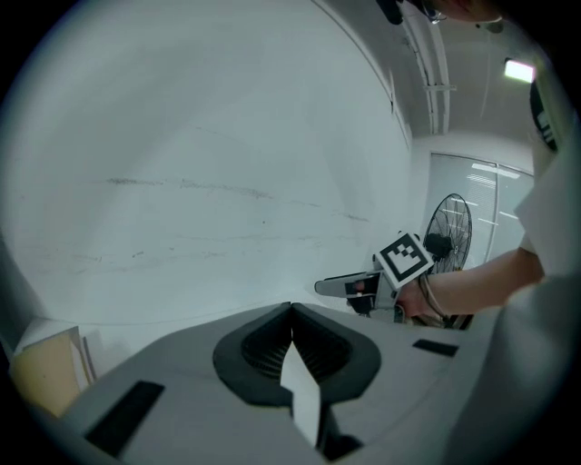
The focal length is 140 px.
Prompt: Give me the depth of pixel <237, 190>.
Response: About 276 millimeters from the camera.

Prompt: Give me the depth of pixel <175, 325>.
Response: About 243 millimeters from the camera.

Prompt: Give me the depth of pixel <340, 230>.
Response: About 567 millimeters from the camera.

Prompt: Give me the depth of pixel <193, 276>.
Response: About 258 millimeters from the camera.

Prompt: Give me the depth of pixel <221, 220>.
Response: About 271 millimeters from the camera.

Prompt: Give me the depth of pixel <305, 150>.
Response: About 354 millimeters from the camera.

